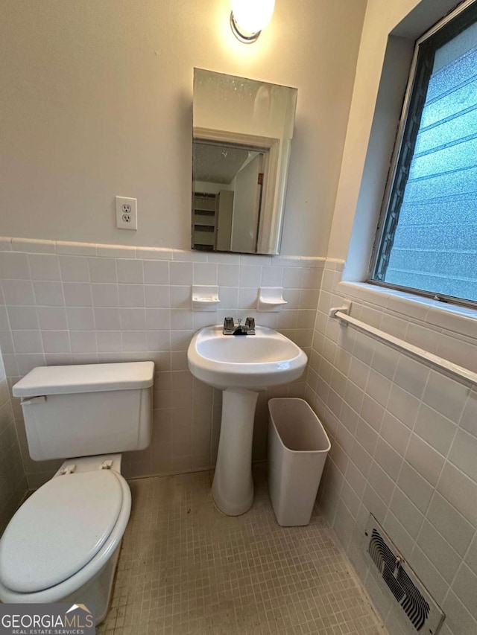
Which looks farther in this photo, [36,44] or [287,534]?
[287,534]

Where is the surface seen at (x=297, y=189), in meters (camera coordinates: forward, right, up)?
(1.15, 0.27, 0.58)

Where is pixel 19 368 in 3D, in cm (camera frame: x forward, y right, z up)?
(109, -94, -22)

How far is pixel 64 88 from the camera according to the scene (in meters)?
0.87

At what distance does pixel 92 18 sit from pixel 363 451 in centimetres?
181

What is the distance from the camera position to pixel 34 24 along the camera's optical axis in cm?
81

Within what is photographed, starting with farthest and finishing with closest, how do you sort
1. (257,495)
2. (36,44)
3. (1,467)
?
1. (257,495)
2. (1,467)
3. (36,44)

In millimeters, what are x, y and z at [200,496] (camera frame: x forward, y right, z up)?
(1304, -193, -922)

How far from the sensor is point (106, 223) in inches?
39.8

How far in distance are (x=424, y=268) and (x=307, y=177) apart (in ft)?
2.04

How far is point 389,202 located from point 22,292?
1.54m

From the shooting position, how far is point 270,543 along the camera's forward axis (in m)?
1.12

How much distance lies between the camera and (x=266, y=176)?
1.10 meters

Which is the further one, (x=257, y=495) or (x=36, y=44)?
(x=257, y=495)

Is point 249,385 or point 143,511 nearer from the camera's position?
point 249,385

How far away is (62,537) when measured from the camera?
0.73m

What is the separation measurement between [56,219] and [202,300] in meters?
0.63

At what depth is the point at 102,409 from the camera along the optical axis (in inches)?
40.9

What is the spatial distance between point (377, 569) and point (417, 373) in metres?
0.75

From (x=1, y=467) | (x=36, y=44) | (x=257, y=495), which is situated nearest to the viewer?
(x=36, y=44)

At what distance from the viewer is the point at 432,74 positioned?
0.94m

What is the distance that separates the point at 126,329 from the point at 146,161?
694mm

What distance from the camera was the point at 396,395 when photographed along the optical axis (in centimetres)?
85
